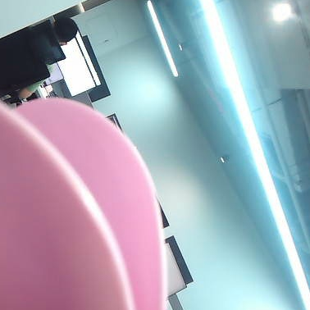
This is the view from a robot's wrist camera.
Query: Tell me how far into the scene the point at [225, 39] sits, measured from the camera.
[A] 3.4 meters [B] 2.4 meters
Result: A
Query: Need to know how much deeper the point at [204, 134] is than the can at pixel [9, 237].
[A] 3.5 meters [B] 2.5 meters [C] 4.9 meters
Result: C
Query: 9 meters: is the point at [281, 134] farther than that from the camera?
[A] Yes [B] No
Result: B
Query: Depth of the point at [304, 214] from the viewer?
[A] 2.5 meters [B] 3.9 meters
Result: B
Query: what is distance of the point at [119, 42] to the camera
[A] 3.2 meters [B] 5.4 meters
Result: B
